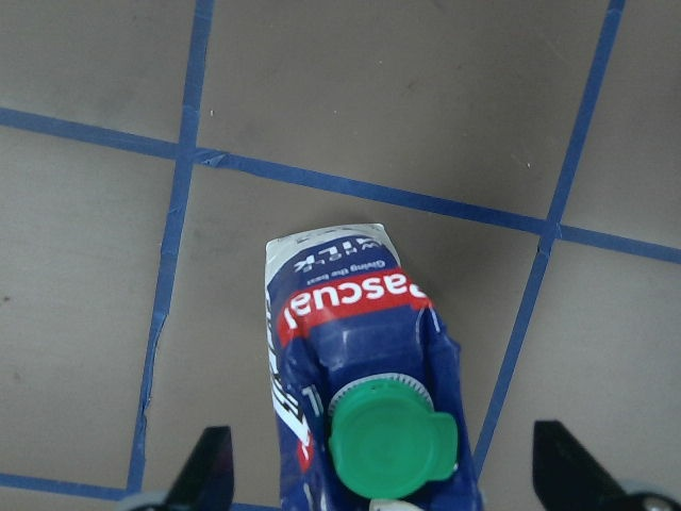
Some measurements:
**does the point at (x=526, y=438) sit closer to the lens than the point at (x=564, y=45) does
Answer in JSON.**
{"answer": false}

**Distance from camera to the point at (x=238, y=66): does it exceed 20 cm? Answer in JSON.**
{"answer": true}

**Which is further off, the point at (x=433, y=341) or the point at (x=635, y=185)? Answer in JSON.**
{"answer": "point at (x=635, y=185)"}

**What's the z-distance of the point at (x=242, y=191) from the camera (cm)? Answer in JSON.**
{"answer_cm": 30.3}

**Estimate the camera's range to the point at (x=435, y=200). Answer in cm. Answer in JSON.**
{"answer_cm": 31.5}

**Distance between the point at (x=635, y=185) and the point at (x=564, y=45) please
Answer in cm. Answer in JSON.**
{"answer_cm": 10.4}

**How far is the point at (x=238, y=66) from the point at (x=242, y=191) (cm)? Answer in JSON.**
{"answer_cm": 7.2}

